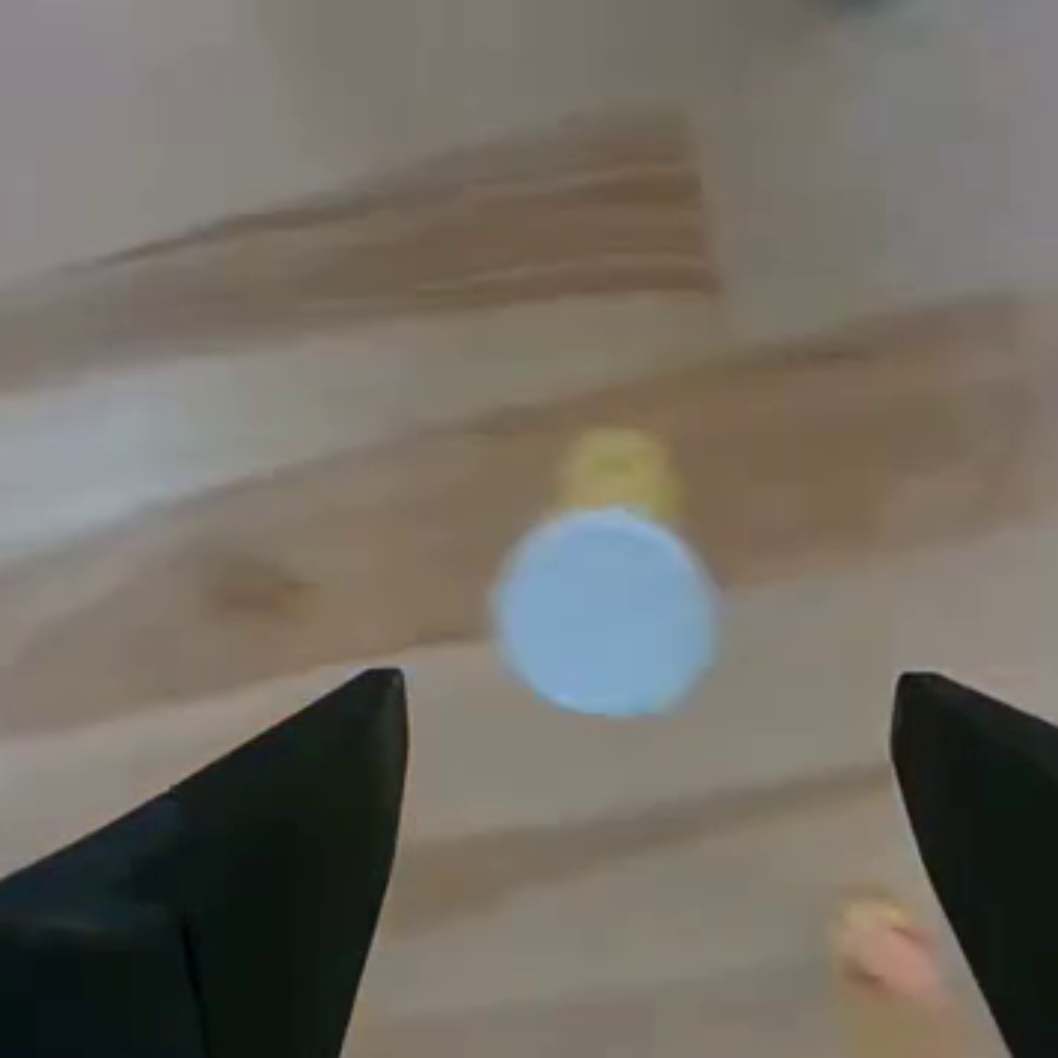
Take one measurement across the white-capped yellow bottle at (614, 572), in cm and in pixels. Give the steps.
Real size ≈ 2.5 cm
Endpoints: (500, 572), (708, 572)
Apparent size = 708 − 500 = 208 px
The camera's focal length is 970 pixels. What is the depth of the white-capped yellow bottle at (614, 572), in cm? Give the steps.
Distance = focal length × real size / apparent size = 970 × 2.5 / 208 = 11.7 cm
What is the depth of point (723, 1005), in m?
0.219
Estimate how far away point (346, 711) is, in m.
0.092
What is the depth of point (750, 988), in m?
0.216
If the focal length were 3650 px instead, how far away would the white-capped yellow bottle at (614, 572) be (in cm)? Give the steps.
Distance = focal length × real size / apparent size = 3650 × 2.5 / 208 = 43.9 cm
